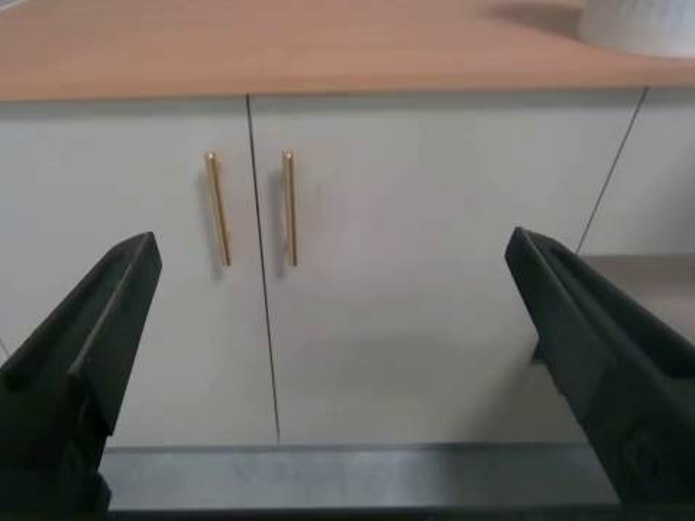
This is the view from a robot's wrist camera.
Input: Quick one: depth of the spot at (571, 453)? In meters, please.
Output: Approximately 0.967 meters.
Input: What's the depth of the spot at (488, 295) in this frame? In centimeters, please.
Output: Depth: 62.5 centimeters.
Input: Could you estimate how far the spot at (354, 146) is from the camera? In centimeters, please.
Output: Roughly 47.1 centimeters from the viewpoint.
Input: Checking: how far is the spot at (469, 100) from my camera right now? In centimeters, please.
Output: The spot at (469, 100) sits about 45.4 centimeters away.
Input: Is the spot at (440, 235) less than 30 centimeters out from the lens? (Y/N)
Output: N
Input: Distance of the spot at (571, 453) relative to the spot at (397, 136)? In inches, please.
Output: 31.7 inches
